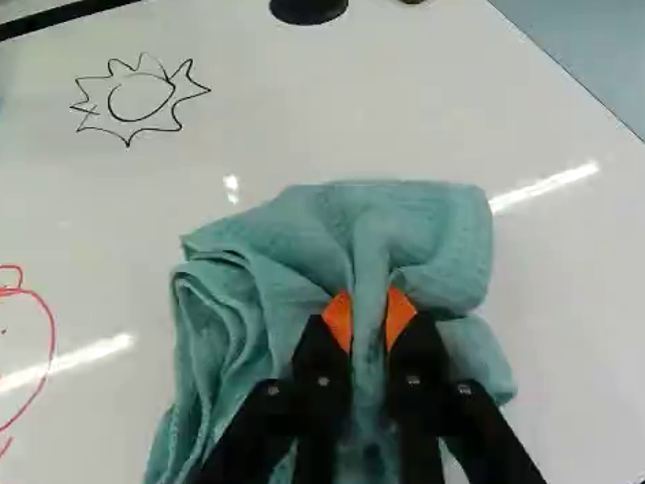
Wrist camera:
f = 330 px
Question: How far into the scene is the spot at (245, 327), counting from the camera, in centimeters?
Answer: About 17.9 cm

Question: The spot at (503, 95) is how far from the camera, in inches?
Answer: About 11.3 in

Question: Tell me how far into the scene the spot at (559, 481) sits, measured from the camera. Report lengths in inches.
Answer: About 5.9 in

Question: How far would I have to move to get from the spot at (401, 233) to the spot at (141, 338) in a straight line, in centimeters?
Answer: About 17.6 cm

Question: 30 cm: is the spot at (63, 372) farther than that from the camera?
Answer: Nope

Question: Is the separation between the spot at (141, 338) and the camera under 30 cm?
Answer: Yep

